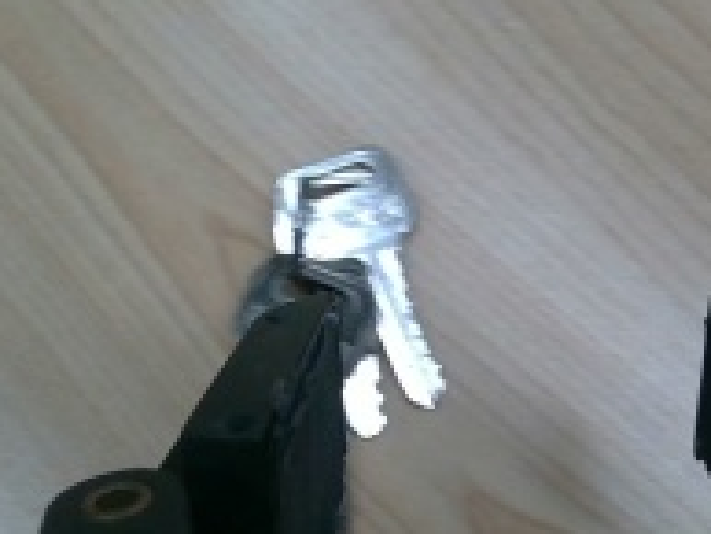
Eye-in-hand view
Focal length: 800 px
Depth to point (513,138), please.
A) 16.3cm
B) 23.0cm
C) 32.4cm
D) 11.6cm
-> A) 16.3cm
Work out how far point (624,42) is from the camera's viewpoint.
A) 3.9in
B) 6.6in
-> B) 6.6in
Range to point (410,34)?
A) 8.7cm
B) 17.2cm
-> B) 17.2cm
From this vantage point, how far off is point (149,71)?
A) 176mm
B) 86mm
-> A) 176mm
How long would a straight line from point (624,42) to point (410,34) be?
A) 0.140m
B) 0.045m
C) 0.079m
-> B) 0.045m
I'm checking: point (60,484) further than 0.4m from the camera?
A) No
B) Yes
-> A) No
